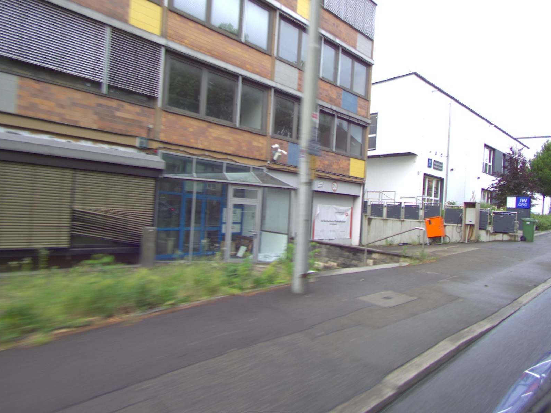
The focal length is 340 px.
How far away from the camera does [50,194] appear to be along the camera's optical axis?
875 cm

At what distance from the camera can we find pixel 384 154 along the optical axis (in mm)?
25060

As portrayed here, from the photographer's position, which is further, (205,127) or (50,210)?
(205,127)

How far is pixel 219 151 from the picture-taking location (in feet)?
42.1

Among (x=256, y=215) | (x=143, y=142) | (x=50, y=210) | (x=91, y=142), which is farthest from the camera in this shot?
(x=256, y=215)

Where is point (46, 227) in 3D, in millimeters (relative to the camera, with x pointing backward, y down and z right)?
(-8737, 525, -6004)

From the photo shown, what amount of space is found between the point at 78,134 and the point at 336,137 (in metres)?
15.0

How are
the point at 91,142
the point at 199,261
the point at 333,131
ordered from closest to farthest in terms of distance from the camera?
1. the point at 91,142
2. the point at 199,261
3. the point at 333,131

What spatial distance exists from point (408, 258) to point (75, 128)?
1002 cm

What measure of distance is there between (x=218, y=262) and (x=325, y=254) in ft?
12.2

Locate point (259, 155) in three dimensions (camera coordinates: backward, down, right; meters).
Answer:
(-14.24, -2.04, -0.67)

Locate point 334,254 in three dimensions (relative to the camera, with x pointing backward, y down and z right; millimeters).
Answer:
(-11472, 1534, 1940)

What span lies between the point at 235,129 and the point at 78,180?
6088 mm

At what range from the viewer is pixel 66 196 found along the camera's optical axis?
9022 mm

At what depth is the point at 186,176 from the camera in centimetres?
1148

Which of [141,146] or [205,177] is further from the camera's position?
[205,177]

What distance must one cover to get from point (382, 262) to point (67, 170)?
30.1 ft

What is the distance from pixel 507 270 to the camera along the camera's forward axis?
7694 millimetres

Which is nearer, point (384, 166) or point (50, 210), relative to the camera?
point (50, 210)

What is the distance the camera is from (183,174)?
11.8 m

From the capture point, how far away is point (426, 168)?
80.5ft

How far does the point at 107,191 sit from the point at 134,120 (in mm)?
2436

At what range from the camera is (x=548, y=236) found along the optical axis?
52.4 feet
